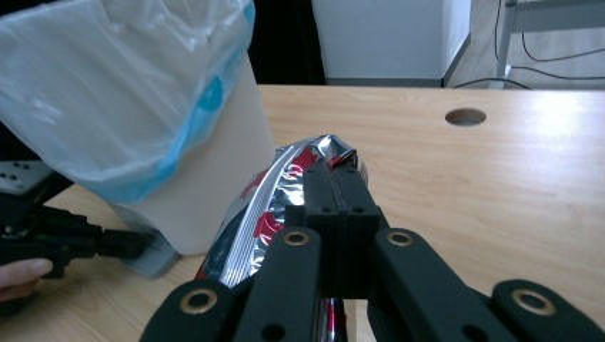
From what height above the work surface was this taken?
The camera is at 9.3 inches.
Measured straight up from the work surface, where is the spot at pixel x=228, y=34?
It's 7.4 inches up.
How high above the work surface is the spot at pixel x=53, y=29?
It's 9.1 inches up.
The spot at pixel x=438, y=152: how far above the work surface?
It's 0.0 inches up.
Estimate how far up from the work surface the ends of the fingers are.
The drop is 6.4 inches.
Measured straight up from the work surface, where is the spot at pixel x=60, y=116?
Its height is 7.1 inches.
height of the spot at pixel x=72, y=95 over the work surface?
It's 7.5 inches up.
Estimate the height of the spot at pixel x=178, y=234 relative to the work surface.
It's 1.6 inches up.
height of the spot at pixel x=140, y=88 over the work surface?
It's 7.1 inches up.
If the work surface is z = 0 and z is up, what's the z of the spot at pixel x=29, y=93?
It's 7.8 inches up.
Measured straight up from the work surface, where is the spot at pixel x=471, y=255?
Its height is 0.0 inches.
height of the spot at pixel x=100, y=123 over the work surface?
Its height is 6.6 inches.
